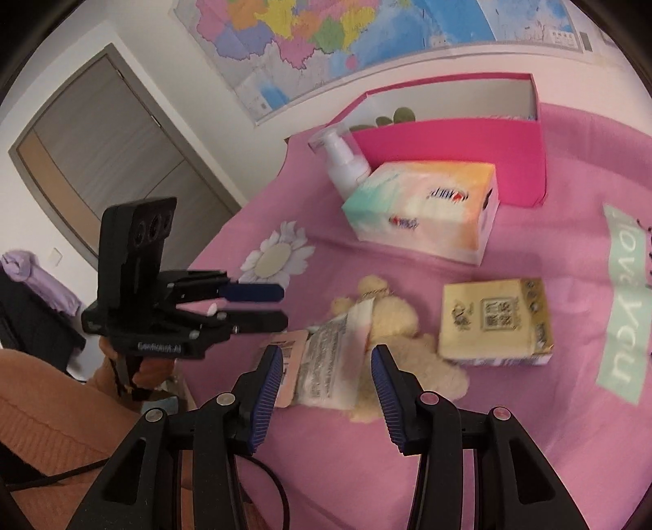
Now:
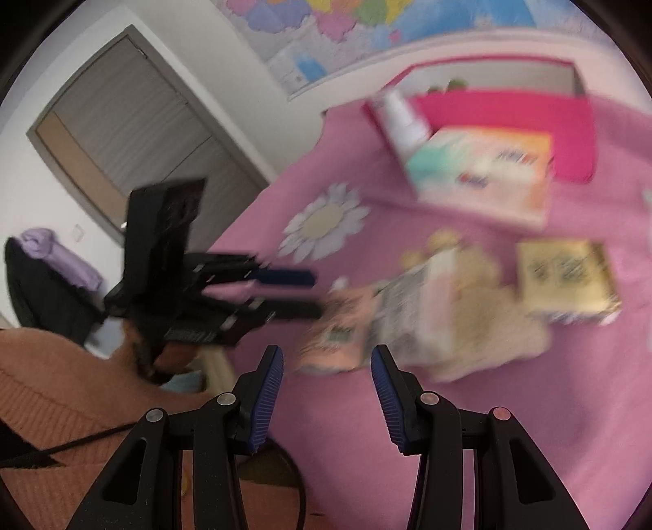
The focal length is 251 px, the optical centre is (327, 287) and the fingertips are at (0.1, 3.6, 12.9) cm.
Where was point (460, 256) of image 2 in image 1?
[378, 306]
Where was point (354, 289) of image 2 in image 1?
[290, 333]
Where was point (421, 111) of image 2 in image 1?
[360, 148]
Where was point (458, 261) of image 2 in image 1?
[374, 312]
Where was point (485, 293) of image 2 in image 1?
[402, 342]
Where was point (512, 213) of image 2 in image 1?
[446, 251]
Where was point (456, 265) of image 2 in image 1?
[372, 316]
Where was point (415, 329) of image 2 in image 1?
[332, 376]
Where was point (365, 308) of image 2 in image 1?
[296, 353]
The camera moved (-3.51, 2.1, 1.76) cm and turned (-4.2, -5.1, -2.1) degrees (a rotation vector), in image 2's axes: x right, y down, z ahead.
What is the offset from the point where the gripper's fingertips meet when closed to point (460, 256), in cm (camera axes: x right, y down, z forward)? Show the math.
In image 1: (378, 306)
Lens distortion: too large to triangulate
Estimated depth ≈ 13.7 cm
Right of the camera ≈ 8.1 cm
Down from the camera ≈ -1.9 cm
From the fingertips = (right, down, depth) - fingertips = (8.1, -1.9, 13.7) - (0.1, 3.6, 12.9) = (8.0, -5.5, 0.8) cm
Between the fingers? no
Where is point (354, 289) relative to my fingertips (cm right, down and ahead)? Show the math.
In image 1: (290, 333)
Lens distortion: small
Without the rotation = (290, 333) rotated by (4.2, 5.1, 2.1) degrees = (312, 313)
Parallax in x = 312 - 354 = -42 px
Pixels from centre = 312 - 327 = -15 px
Depth = (focal length · move right - pixels from centre · move ahead) / parallax = (251 · (-3.51) - (-15) · 1.76) / (-42) = (-881.01 - (-26.4)) / (-42) = -854.61 / (-42) = 20.3 cm
Right of the camera = (x - centre x) · depth / focal length = (354 - 327) · 20.3 / 251 = 2.2 cm
Down from the camera = (y - centre y) · depth / focal length = (289 - 287) · 20.3 / 251 = 0.2 cm
From the fingertips = (right, down, depth) - fingertips = (2.2, 0.2, 20.3) - (0.1, 3.6, 12.9) = (2.1, -3.4, 7.4) cm
Between the fingers? no
